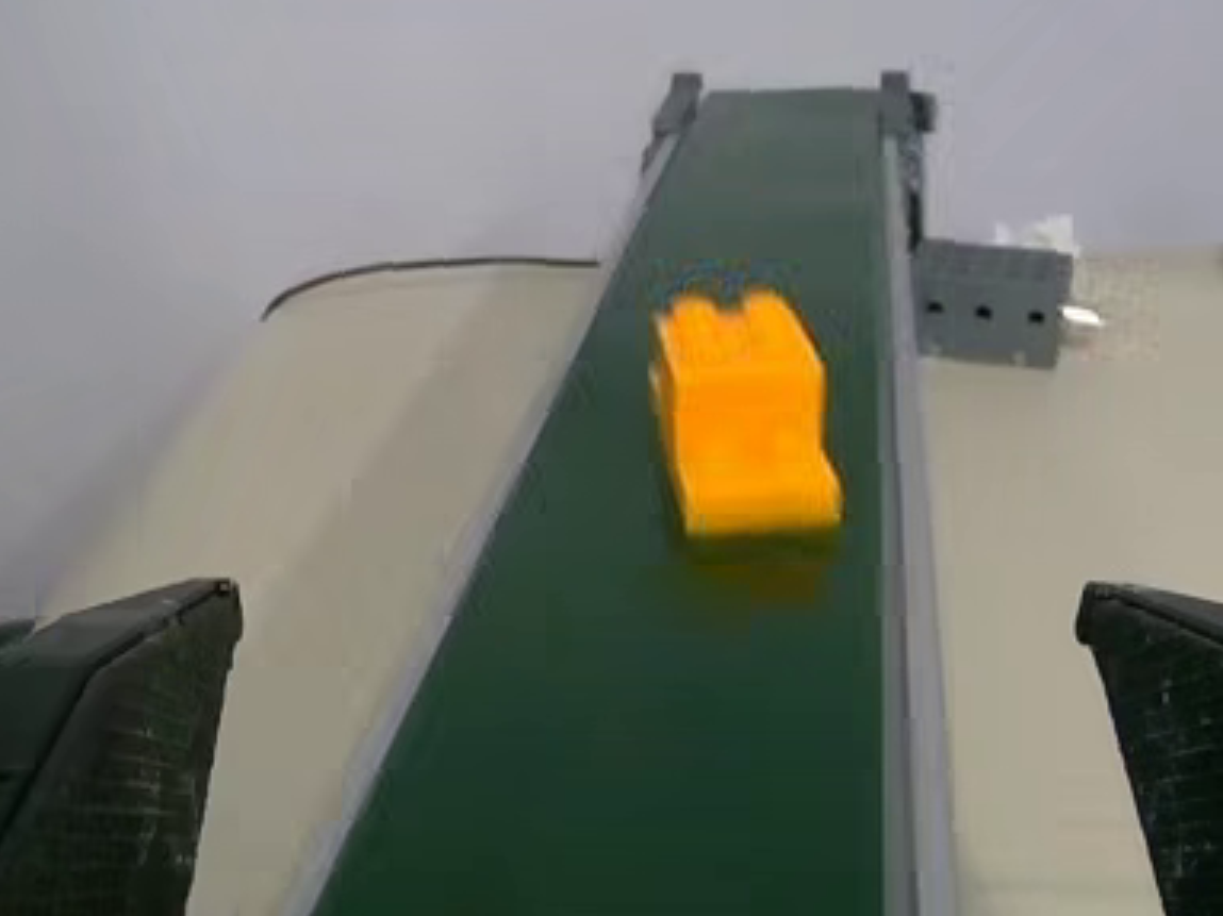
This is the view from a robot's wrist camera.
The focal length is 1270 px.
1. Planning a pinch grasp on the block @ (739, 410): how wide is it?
roughly 3.2 cm
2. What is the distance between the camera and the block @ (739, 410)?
roughly 24.6 cm
